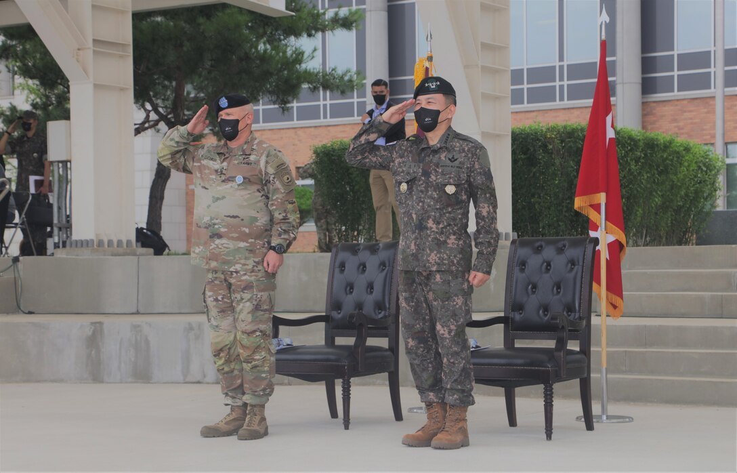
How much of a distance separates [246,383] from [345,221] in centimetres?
646

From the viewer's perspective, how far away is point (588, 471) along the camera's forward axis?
488cm

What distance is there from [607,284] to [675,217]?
602cm

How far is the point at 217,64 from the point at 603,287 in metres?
9.85

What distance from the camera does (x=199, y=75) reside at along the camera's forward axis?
52.0 feet

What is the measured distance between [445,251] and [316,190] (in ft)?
23.4

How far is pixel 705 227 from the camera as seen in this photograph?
13172 mm

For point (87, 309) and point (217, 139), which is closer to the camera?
point (87, 309)

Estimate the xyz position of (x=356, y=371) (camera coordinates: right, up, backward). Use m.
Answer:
(-0.07, -0.82, -6.40)

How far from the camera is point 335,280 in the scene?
7078mm

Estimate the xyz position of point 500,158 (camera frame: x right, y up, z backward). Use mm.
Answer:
(1350, 798, -10688)

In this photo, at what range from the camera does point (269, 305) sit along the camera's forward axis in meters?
5.99

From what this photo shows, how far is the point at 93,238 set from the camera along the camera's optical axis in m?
10.7

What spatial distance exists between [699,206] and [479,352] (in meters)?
7.74

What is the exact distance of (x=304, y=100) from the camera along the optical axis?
29.4 meters

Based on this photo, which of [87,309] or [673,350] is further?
[87,309]

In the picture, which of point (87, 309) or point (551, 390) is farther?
point (87, 309)

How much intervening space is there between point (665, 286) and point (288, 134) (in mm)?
21545

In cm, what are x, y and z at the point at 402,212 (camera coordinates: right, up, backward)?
(19, 13, -577)

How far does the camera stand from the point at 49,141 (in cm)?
1134

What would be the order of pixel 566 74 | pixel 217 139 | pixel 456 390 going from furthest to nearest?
pixel 566 74
pixel 217 139
pixel 456 390

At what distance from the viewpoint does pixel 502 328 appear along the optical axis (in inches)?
330

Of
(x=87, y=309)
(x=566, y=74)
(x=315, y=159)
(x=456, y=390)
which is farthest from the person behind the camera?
(x=566, y=74)
